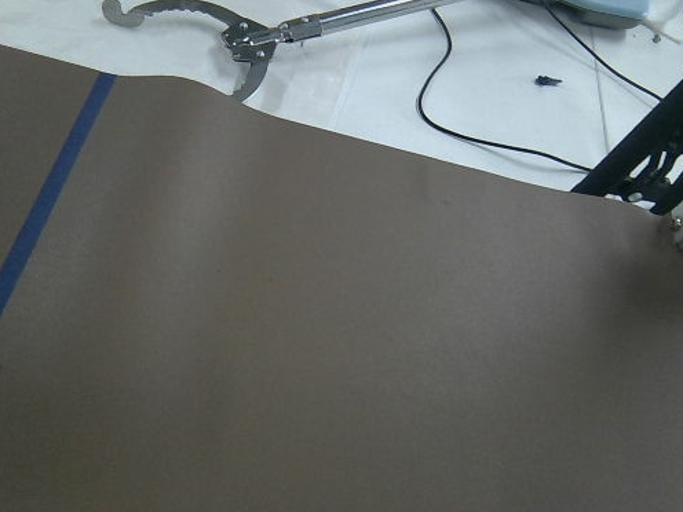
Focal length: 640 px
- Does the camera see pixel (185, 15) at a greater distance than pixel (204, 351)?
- Yes
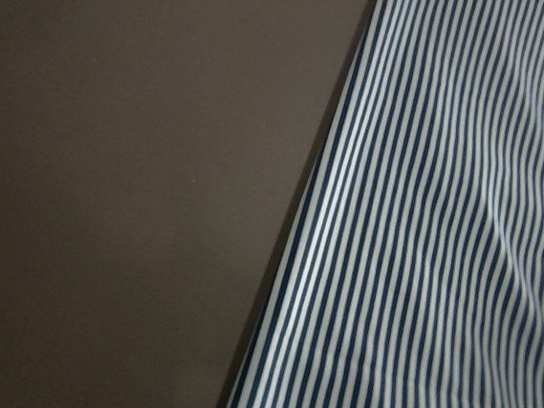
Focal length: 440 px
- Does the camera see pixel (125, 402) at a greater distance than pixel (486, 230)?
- No
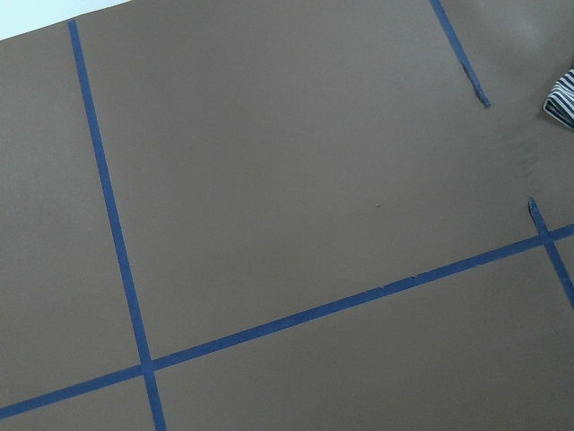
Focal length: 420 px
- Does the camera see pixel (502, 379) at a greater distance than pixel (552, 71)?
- No
